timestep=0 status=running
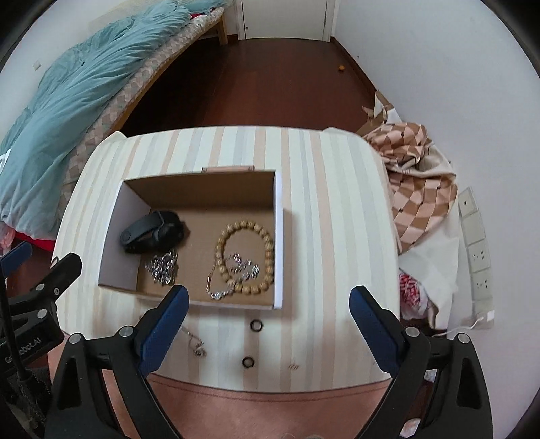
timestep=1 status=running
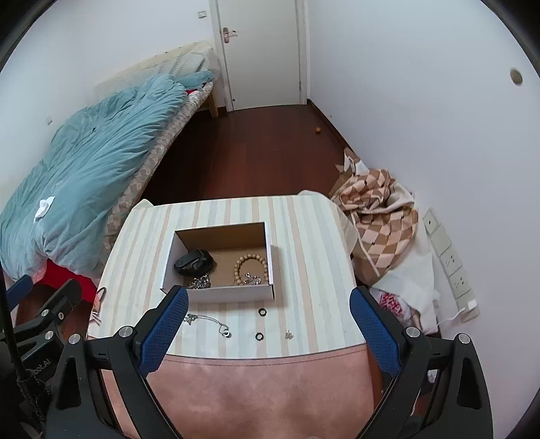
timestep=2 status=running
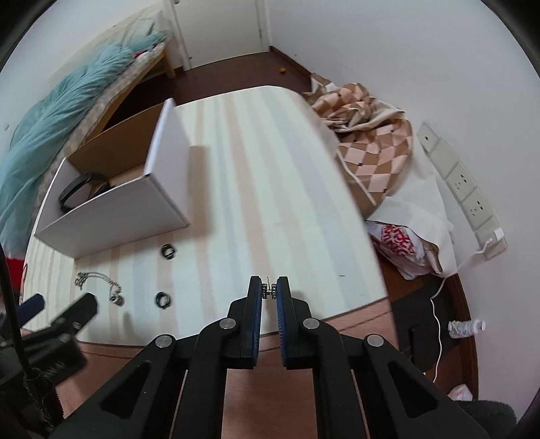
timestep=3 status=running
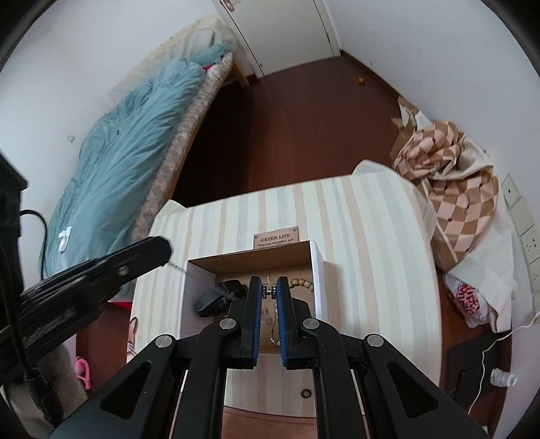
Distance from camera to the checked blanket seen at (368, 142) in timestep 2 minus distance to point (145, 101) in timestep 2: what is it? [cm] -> approximately -83.1 cm
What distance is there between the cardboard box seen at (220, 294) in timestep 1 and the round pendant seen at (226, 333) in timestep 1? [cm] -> approximately 7.2 cm
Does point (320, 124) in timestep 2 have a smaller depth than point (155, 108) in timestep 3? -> yes
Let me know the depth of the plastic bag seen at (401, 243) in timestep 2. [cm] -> approximately 43.2 cm
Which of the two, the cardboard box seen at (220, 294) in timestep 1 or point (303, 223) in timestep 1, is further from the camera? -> point (303, 223) in timestep 1
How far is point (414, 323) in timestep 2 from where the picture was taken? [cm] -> approximately 46.5 cm
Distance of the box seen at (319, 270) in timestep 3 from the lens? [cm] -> approximately 21.4 cm
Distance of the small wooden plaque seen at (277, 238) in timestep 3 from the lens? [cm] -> approximately 32.4 cm
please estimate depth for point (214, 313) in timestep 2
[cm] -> approximately 14.3 cm
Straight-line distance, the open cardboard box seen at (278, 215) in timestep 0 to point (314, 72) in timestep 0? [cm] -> approximately 149.0 cm
